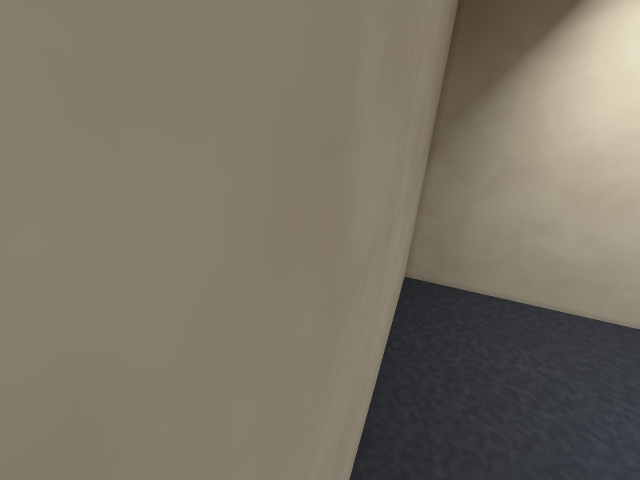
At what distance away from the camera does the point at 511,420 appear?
1576 mm

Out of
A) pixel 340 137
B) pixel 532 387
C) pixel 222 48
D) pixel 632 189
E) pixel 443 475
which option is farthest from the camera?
pixel 632 189

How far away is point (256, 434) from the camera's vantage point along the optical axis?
22.6cm

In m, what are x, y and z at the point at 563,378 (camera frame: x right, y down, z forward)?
(1.438, 0.818, 1.883)

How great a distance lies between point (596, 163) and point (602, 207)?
1.067 feet

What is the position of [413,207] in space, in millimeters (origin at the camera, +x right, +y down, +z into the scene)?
(560, -195, 1910)

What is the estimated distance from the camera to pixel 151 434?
12.3 centimetres

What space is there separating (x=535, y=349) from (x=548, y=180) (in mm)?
1225

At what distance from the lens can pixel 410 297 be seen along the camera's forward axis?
263.2 cm

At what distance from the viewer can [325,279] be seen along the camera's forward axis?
321 millimetres

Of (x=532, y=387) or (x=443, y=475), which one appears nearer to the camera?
(x=443, y=475)

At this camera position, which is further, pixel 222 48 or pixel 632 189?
pixel 632 189

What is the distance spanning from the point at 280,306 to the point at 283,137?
113mm

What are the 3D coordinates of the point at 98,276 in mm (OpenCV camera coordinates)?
(-62, 10, 89)

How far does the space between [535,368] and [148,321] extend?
2.414 m

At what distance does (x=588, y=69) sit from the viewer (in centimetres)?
210.4

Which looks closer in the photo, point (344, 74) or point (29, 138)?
point (29, 138)

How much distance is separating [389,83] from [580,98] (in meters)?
2.515

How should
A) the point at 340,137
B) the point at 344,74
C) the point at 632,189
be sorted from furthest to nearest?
the point at 632,189
the point at 340,137
the point at 344,74

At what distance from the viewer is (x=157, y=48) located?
0.093 m

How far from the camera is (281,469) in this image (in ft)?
1.001

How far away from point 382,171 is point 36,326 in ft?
1.650

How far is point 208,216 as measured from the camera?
0.129m
